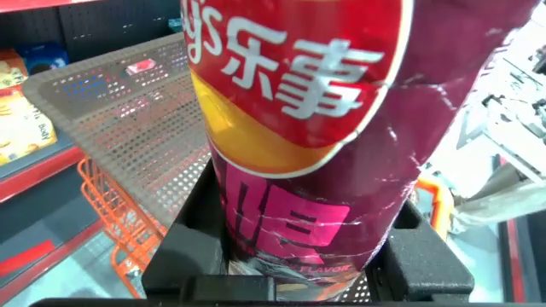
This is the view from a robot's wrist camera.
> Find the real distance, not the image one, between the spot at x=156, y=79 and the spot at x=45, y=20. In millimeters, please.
344
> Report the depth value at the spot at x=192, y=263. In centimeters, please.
7.5
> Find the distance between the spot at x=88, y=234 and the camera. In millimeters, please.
937
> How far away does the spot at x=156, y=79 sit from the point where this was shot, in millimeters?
549
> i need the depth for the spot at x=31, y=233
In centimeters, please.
86.5
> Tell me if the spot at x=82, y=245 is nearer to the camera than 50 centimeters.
no
